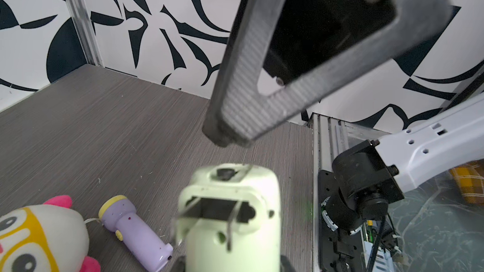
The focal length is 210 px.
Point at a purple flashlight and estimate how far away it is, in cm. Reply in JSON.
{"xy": [119, 218], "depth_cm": 31.0}
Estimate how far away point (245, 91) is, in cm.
6.7
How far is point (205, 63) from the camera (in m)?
0.626
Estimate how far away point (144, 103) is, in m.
0.567
